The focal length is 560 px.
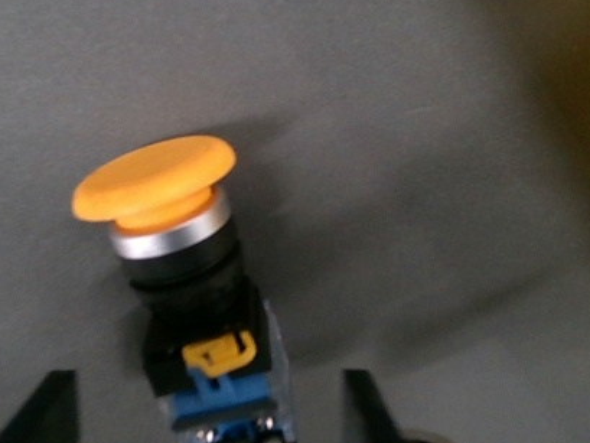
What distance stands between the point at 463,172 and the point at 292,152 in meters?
0.047

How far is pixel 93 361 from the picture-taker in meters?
0.167

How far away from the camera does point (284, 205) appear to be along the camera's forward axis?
0.506ft

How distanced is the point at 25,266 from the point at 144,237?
0.057m

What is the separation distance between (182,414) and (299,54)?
9.4 cm

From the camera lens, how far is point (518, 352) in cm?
18.0

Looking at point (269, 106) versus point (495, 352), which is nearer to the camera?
point (269, 106)

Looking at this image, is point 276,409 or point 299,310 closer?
point 276,409

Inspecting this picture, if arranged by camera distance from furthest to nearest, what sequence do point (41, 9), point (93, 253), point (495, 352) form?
point (495, 352) > point (93, 253) > point (41, 9)

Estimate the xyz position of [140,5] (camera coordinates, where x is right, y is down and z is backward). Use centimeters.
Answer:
(-3.7, -5.3, -13.0)

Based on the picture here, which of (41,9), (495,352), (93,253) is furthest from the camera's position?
(495,352)

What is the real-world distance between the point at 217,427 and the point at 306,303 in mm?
45

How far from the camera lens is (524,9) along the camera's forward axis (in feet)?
0.456

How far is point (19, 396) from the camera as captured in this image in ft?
0.555

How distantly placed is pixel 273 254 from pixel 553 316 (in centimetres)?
8.7

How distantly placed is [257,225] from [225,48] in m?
0.049

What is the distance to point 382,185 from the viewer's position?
0.155m

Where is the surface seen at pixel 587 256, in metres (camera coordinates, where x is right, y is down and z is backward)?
(0.083, 0.010, -0.168)

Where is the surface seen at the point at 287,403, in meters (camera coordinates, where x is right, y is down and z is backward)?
(-0.002, 0.047, -0.147)

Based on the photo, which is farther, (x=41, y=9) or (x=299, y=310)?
(x=299, y=310)

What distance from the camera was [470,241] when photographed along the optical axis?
0.164 metres

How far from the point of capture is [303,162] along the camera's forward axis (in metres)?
0.150

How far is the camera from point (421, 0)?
0.449 feet
